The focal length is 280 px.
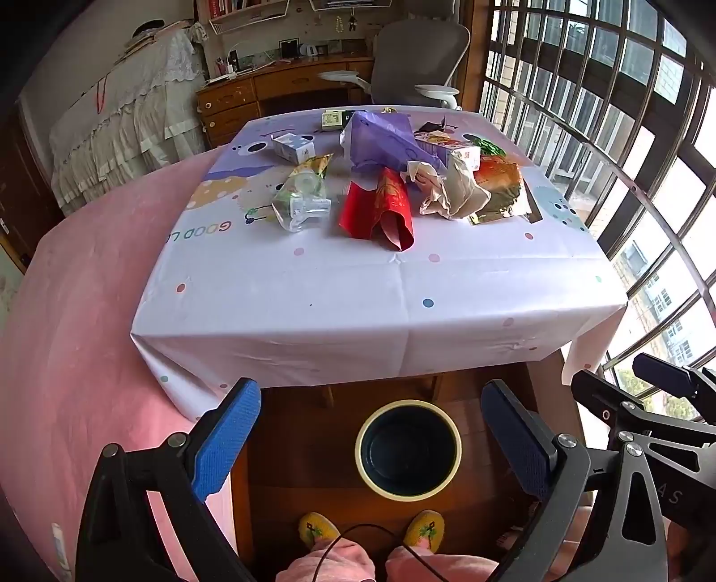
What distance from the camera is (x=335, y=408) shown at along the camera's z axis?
2.858 ft

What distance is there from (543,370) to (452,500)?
0.528m

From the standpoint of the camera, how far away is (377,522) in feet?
2.199

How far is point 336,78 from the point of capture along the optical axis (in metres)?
1.144

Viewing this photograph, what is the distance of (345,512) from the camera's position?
68.5cm

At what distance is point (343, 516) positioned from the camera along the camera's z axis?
26.60 inches

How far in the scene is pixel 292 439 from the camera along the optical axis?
80.4 cm

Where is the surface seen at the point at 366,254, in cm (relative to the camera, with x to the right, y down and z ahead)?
(0.8, -5.3, 30.4)

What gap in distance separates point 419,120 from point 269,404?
971mm

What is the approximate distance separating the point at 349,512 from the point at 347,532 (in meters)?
0.079

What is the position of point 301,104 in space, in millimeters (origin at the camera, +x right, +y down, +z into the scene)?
(-372, -1258, 1398)

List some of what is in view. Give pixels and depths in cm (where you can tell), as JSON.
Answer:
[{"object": "crumpled clear plastic bottle", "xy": [302, 202]}, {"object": "table", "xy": [358, 305], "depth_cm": 26.7}, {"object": "pink bed", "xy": [80, 314]}, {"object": "gold foil wrapper", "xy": [499, 186]}, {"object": "purple bag", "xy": [385, 139]}, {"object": "round bin", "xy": [408, 450], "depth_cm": 72.7}]

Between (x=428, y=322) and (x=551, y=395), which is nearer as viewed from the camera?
(x=428, y=322)

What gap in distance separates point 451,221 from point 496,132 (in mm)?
524

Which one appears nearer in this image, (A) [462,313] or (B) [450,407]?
(A) [462,313]

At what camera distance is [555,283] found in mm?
281

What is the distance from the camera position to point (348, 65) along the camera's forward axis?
1.165 metres

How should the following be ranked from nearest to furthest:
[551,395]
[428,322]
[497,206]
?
[428,322]
[497,206]
[551,395]
